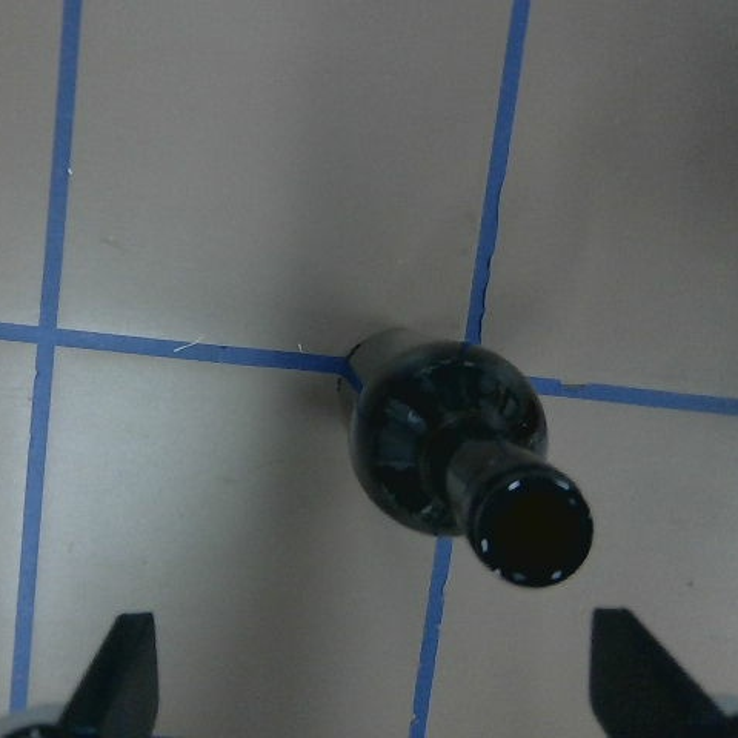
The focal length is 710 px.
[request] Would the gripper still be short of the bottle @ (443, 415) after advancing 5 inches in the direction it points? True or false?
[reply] false
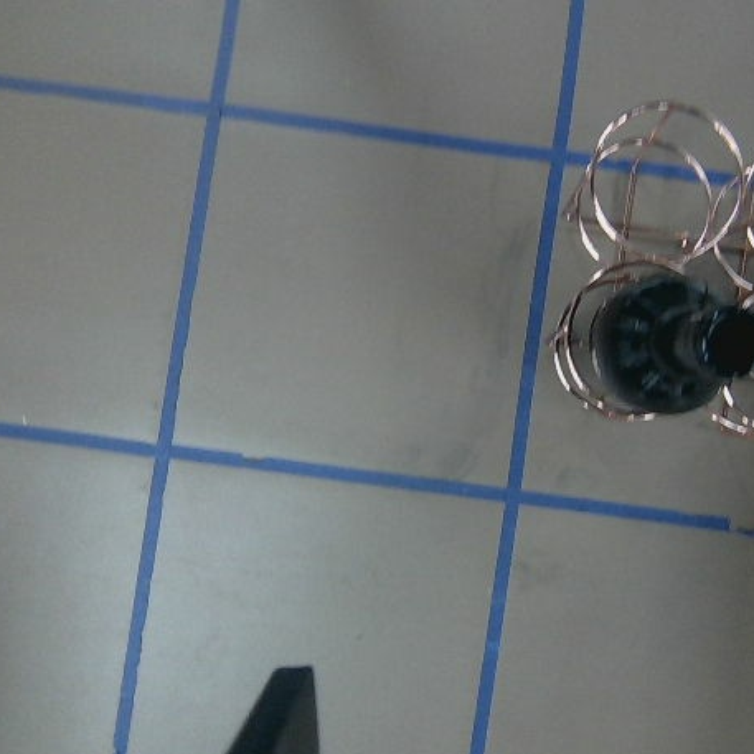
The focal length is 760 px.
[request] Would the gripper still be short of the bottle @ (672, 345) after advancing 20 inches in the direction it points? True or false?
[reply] false
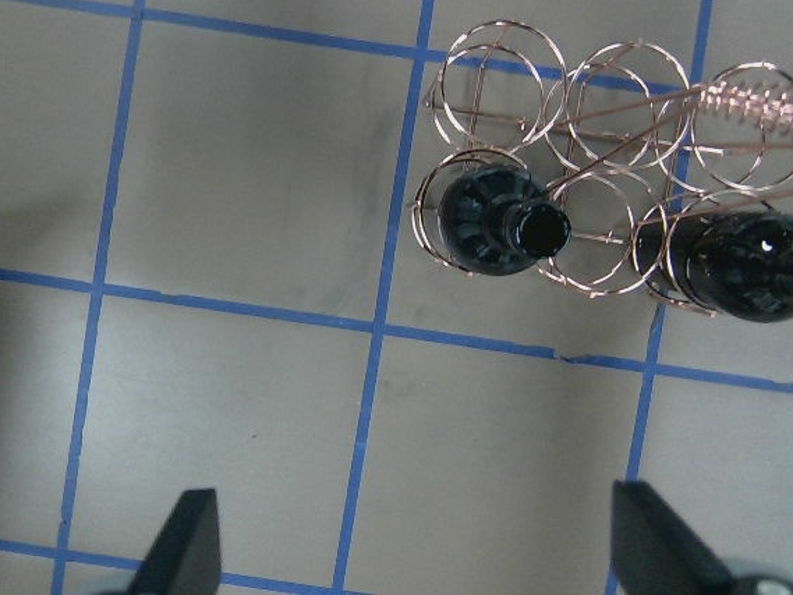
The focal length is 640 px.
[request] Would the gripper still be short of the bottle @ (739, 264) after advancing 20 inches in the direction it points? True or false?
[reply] false
